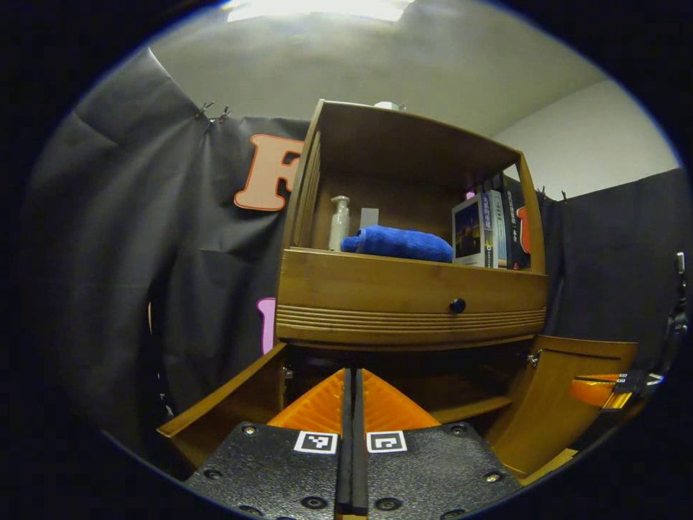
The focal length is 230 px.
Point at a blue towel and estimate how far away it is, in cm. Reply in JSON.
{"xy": [380, 240], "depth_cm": 35.0}
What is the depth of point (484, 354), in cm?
53.1
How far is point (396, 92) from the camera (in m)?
1.202
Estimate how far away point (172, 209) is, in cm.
46.9
